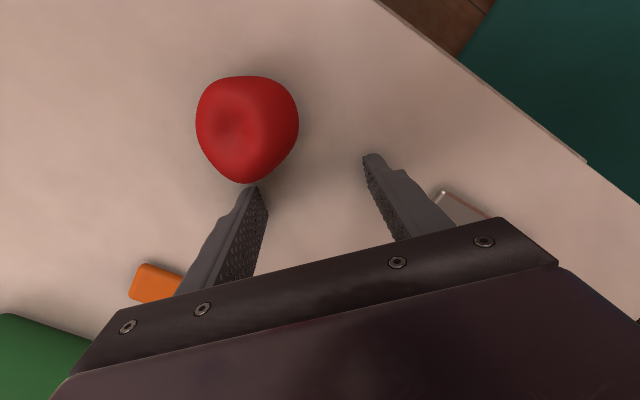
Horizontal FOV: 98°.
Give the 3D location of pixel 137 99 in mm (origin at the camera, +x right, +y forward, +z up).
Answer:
(-102, 157, 56)

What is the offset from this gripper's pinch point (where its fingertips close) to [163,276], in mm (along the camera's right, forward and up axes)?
(-108, 15, -63)

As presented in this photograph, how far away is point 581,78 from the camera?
1.434ft

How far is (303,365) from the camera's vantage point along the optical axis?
5.0 cm

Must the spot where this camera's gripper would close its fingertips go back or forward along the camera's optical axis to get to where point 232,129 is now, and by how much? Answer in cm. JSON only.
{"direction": "back", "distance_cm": 5.6}

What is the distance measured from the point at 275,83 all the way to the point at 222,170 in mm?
49

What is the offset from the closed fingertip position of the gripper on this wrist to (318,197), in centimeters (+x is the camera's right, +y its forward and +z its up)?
(0.3, 0.4, -0.7)

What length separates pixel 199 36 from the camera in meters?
0.146

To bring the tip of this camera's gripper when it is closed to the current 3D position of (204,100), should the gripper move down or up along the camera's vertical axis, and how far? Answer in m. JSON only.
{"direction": "up", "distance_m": 0.035}

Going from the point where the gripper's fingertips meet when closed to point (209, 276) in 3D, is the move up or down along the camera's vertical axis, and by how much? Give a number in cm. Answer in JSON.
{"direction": "down", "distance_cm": 3.7}

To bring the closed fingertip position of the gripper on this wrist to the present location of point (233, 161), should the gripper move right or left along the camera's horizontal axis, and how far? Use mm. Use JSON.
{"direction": "left", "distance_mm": 36}

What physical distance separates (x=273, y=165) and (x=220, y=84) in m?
0.043

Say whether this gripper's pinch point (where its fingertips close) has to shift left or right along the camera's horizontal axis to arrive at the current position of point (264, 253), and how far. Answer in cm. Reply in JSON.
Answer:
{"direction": "left", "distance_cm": 3.7}

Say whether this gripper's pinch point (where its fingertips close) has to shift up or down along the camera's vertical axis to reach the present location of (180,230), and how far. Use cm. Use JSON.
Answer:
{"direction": "down", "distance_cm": 3.0}

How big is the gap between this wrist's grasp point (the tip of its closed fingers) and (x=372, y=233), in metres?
0.057

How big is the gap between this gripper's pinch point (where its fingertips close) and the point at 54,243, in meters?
0.185

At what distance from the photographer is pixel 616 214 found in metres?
0.207

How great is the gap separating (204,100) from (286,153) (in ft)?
0.146

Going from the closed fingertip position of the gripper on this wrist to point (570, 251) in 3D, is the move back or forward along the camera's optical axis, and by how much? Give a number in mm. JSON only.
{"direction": "forward", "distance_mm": 35}

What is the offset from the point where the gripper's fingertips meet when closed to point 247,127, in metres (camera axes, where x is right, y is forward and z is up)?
(-0.028, -0.059, 0.024)
